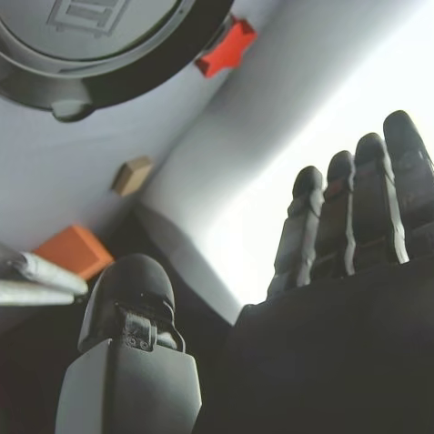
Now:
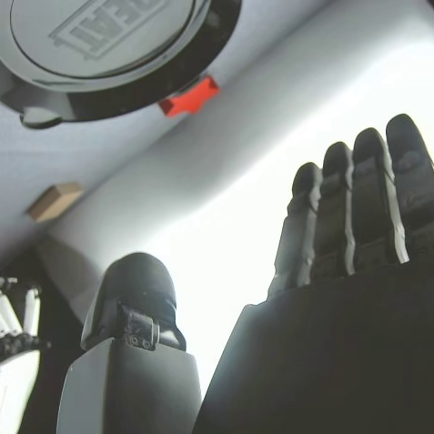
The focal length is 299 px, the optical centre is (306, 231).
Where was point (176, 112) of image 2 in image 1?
[214, 71]
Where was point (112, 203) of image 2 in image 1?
[182, 171]
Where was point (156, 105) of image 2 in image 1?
[192, 66]
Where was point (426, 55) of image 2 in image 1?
out of view
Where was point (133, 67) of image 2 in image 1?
[150, 33]
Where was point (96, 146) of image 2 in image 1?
[149, 120]
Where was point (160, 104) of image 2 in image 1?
[196, 64]
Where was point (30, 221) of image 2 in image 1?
[117, 196]
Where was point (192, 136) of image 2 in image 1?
[241, 93]
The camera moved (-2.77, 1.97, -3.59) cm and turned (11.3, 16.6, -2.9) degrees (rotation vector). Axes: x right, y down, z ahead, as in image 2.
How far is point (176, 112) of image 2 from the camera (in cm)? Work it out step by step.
Match in image 1: (214, 71)
Lens distortion: small
Without the rotation = (214, 71) rotated by (-11.3, -16.6, 2.9) degrees = (128, 118)
Shift in x = 128 - 176 = -48 px
Pixels from centre = 128 - 306 = -178 px
Depth = (focal length * move right - pixels from centre * move ahead) / shift = (299 * (-2.77) - (-178) * (-3.59)) / (-48) = (-828.23 - 639.02) / (-48) = -1467.25 / (-48) = 30.6 cm
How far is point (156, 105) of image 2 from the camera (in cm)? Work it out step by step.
Match in image 1: (192, 66)
Lens distortion: small
Without the rotation = (192, 66) rotated by (-11.3, -16.6, 2.9) degrees = (103, 109)
Shift in x = 103 - 156 = -53 px
Pixels from centre = 103 - 306 = -203 px
Depth = (focal length * move right - pixels from centre * move ahead) / shift = (299 * (-2.77) - (-203) * (-3.59)) / (-53) = (-828.23 - 728.77) / (-53) = -1557 / (-53) = 29.4 cm
